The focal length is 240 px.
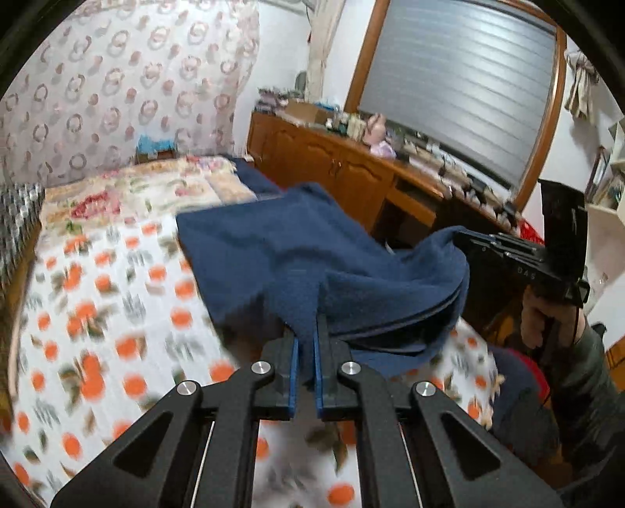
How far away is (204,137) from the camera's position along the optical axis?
5.321ft

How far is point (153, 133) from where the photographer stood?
1.323m

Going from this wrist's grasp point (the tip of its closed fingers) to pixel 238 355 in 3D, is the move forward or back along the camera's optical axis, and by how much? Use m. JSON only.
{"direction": "forward", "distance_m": 0.052}

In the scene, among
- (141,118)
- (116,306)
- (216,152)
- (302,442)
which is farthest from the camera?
(216,152)

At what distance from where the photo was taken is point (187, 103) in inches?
53.09

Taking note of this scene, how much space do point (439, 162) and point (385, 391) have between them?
4.968ft

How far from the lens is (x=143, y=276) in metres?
0.213

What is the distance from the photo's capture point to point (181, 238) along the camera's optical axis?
10.20 inches

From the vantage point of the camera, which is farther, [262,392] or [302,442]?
[302,442]

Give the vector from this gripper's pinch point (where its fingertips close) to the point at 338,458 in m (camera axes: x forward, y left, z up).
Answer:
(0.003, -0.023, -0.109)

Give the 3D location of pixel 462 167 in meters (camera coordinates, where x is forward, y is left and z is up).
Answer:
(1.152, -0.931, 0.582)

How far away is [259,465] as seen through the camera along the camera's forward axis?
121mm

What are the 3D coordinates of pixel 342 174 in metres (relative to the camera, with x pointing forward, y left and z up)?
(1.328, -0.199, 0.520)

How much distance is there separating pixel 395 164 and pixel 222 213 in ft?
3.771

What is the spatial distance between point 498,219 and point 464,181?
0.302 metres

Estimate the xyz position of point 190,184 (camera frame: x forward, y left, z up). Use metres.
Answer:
(0.924, 0.517, 0.346)

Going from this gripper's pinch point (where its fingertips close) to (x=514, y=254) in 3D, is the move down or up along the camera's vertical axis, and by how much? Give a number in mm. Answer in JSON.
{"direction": "up", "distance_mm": 44}

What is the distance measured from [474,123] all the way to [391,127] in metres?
0.591

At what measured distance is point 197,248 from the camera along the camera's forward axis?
0.248 m

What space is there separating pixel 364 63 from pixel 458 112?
0.821 metres

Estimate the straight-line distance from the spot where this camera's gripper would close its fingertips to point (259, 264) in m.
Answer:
0.128

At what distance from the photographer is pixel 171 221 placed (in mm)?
288

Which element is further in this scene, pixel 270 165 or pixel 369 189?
pixel 270 165

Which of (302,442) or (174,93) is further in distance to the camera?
(174,93)

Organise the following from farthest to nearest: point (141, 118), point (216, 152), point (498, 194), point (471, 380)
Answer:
point (216, 152)
point (141, 118)
point (498, 194)
point (471, 380)

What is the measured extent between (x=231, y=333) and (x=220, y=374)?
40mm

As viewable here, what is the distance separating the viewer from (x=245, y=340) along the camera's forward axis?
19.6cm
